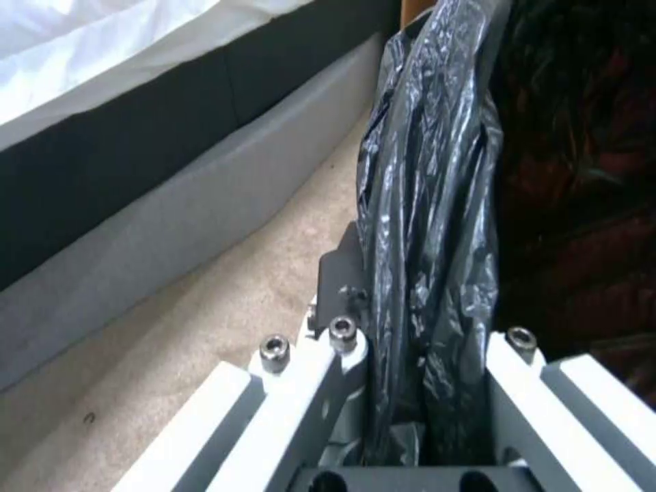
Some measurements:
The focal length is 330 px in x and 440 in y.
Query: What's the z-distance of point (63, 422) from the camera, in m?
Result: 0.485
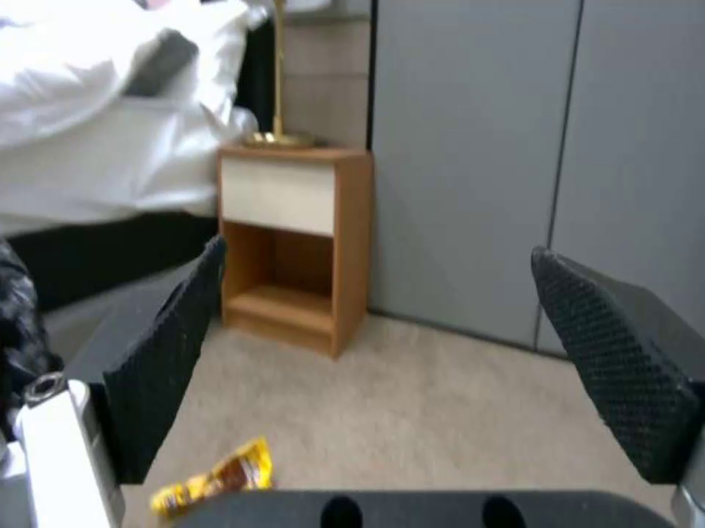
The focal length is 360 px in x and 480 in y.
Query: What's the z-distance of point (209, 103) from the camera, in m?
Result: 1.004
